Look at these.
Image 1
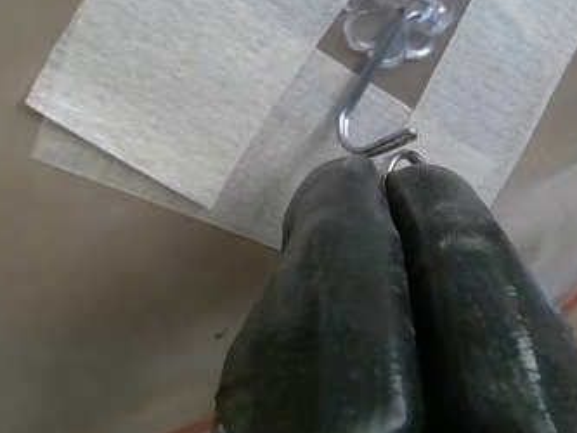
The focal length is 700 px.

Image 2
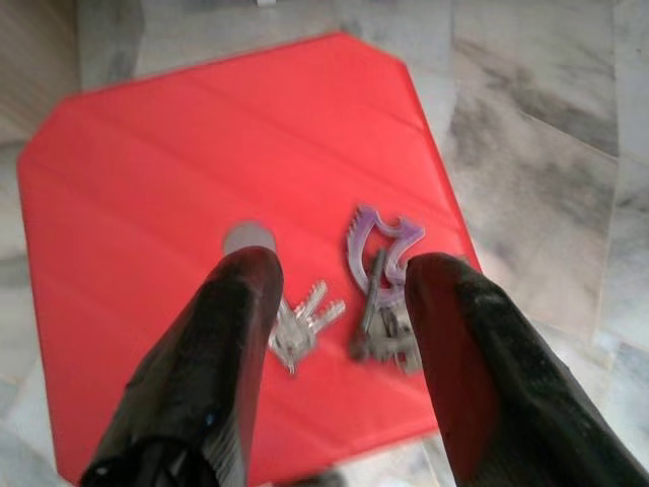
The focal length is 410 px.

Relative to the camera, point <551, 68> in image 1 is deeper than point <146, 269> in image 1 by 1.0 inches.
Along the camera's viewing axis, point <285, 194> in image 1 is 4.8 inches out.
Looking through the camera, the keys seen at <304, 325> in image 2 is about 9.3 inches away.
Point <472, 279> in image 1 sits 2.6 inches from the camera.
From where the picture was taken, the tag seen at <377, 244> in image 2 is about 9.8 inches away.
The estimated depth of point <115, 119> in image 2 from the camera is 10.6 inches.
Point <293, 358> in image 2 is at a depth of 9.2 inches.
